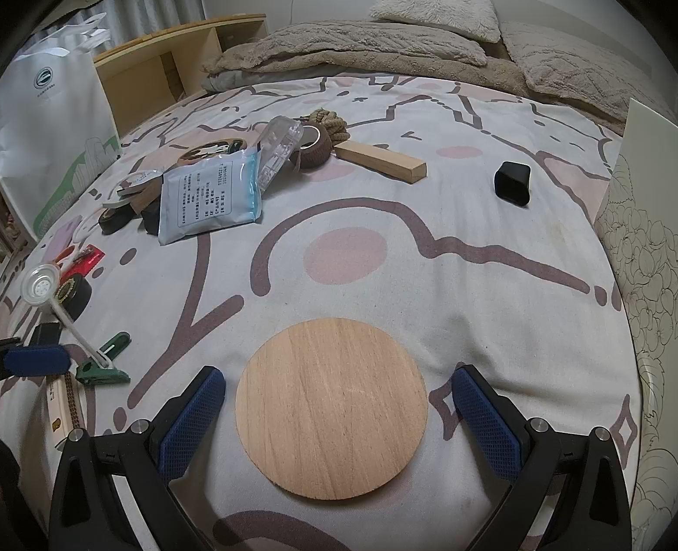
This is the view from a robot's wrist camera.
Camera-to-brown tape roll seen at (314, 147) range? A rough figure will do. 21cm.
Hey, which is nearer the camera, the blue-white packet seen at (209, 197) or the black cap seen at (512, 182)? The black cap.
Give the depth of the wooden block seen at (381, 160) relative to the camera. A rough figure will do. 19cm.
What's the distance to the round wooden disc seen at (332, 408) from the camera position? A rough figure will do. 8cm.
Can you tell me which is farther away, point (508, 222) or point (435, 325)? Point (508, 222).
